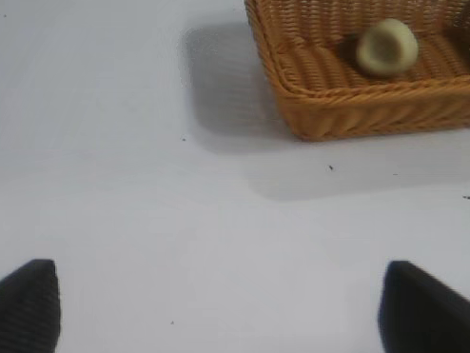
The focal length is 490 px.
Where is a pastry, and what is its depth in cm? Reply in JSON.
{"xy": [388, 47], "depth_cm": 46.7}
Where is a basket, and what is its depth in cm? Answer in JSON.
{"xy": [370, 109], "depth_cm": 39.5}
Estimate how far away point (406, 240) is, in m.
0.388
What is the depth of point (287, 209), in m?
0.405
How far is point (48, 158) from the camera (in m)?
0.443
